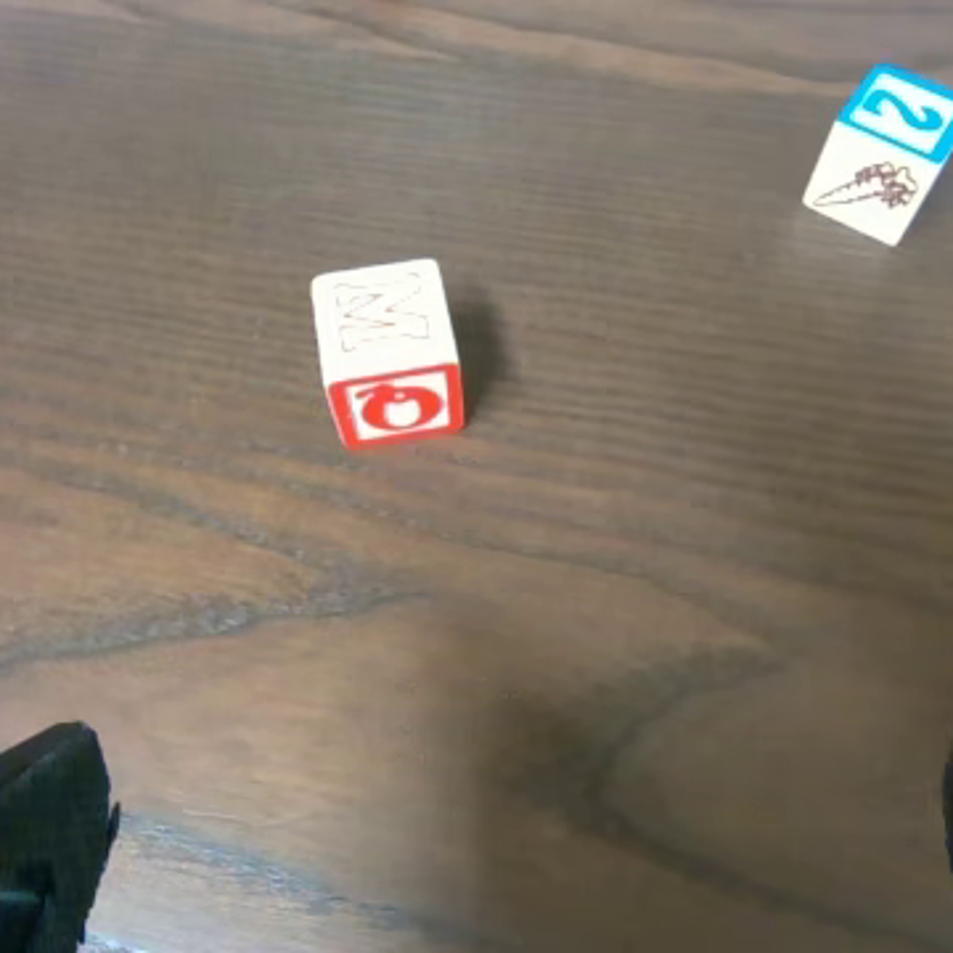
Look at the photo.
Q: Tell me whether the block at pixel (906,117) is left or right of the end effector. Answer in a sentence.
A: With the gripper as reference, the block at pixel (906,117) sits to the right.
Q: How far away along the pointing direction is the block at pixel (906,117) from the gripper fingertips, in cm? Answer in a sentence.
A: To be level with the block at pixel (906,117), the gripper must still advance 17.1 centimeters.
